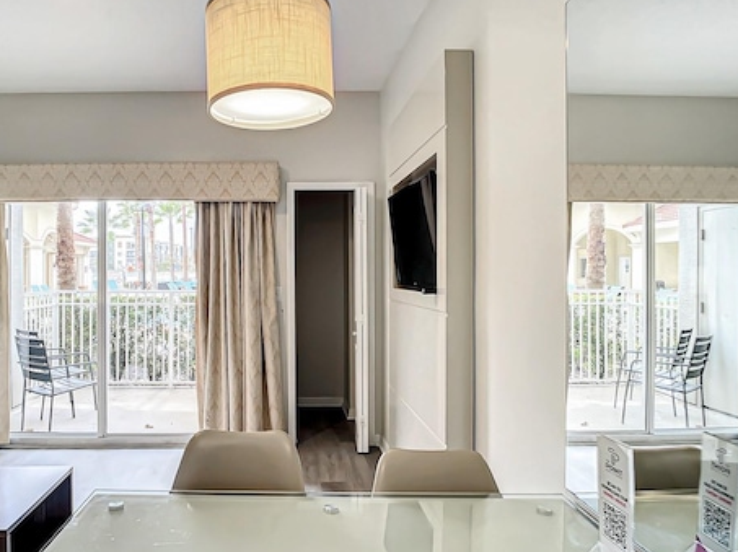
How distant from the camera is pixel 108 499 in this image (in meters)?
1.59

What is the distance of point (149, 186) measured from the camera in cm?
441

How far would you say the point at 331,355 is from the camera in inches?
244

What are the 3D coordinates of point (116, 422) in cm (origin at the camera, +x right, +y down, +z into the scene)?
(-220, 127, 469)

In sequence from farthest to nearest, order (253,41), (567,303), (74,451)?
1. (74,451)
2. (567,303)
3. (253,41)

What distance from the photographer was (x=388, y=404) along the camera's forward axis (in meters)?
4.48

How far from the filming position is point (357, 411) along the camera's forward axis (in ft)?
15.1

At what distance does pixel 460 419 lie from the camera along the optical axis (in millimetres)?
2609

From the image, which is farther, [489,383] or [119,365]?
[119,365]

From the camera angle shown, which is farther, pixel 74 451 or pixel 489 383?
pixel 74 451

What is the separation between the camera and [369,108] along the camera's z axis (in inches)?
187

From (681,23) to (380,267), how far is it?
11.4 feet

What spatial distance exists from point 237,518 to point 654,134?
1.41 m

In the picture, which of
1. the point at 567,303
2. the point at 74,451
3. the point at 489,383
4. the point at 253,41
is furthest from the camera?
the point at 74,451

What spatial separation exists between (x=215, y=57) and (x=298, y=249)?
4.77m

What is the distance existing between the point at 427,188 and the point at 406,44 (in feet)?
4.64

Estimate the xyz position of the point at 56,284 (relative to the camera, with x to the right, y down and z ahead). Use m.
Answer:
(-2.70, 0.07, 4.62)

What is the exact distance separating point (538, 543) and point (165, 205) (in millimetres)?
4135

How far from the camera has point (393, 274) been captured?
4278mm

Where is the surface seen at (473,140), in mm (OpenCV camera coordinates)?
(456, -603, 2588)

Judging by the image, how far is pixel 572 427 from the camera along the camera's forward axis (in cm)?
177

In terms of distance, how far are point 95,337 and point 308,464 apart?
2125 millimetres
